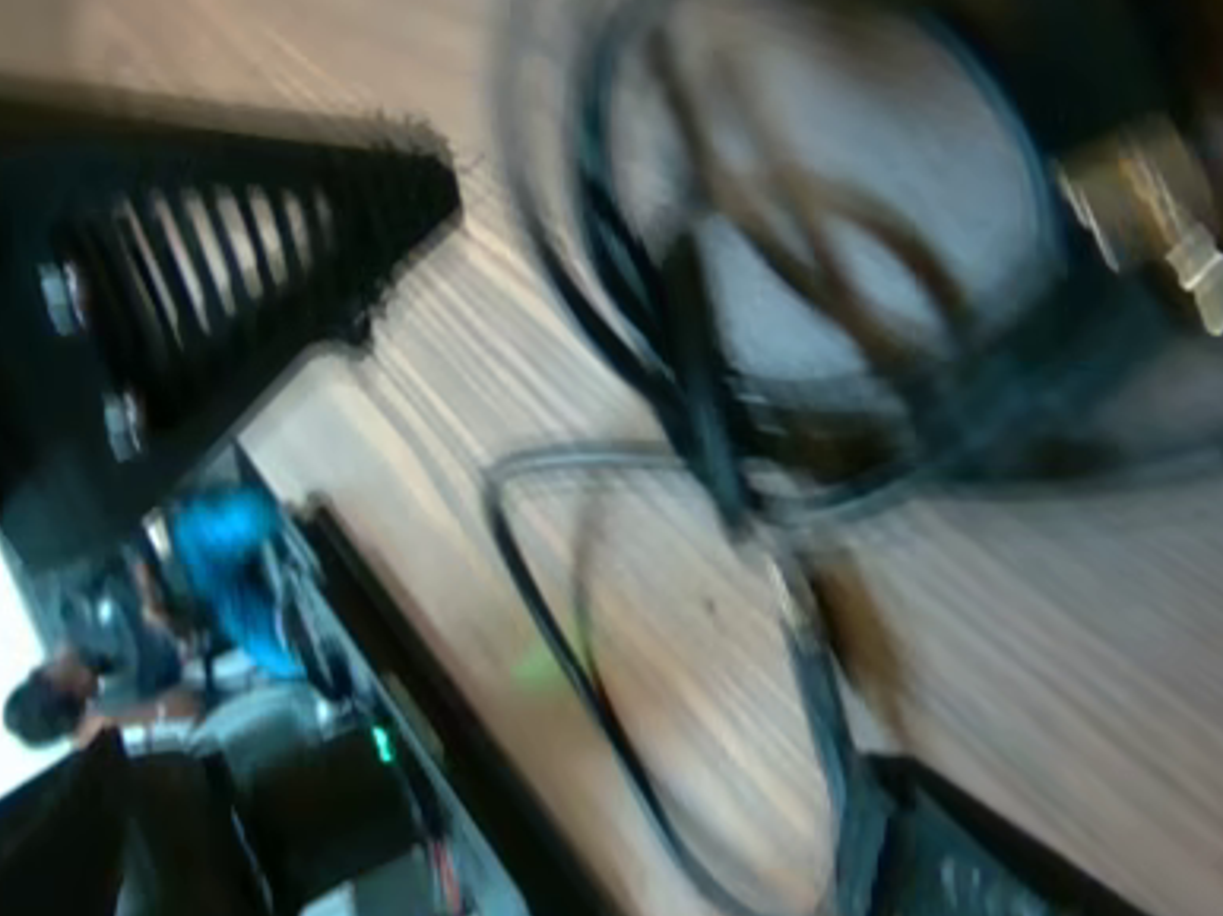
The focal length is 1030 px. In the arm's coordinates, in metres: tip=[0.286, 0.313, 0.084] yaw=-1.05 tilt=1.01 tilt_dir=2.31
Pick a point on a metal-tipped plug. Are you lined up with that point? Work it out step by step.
Metal-tipped plug: at (1132, 182)
Where the gripper would land if lowered vertically: (1104, 464)
Error right in the picture ≈ -0.009 m, ignoring height (the point only appears right of the landing spot because of the viewpoint)
Error up in the picture ≈ 0.036 m
Picture right, in the arm's axes = (cos(yaw), sin(yaw)) = (cos(-1.05), sin(-1.05)) = (0.498, -0.867)
Picture up, in the arm's axes = (-sin(yaw), cos(yaw)) = (0.867, 0.498)
Move = error right × picture right + error up × picture up = -0.009 × (0.498, -0.867) + 0.036 × (0.867, 0.498) = (0.027, 0.026) m
Target = tip + move = (0.286, 0.313) + (0.027, 0.026) = (0.313, 0.339) m
Distance to move = √(0.027² + 0.026²) = 0.037 m
Lined up (within 0.02 m)? 0.037 ≥ 0.02, so no
